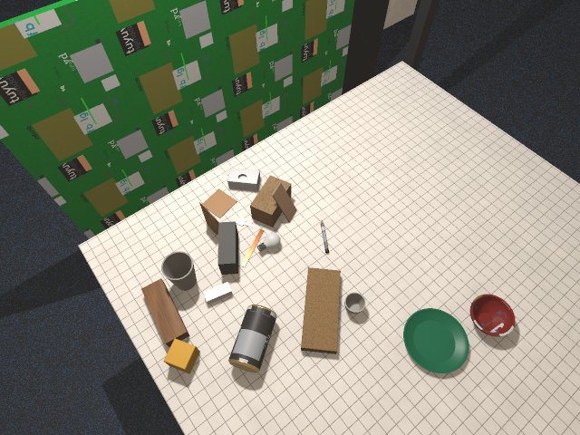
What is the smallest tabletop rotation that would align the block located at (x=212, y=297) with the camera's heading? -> 65 deg
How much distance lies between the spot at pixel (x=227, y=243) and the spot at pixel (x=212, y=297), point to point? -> 0.125 meters
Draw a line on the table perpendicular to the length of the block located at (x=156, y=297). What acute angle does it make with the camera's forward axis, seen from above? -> 58 deg
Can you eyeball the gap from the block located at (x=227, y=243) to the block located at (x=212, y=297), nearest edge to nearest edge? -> 0.027 meters
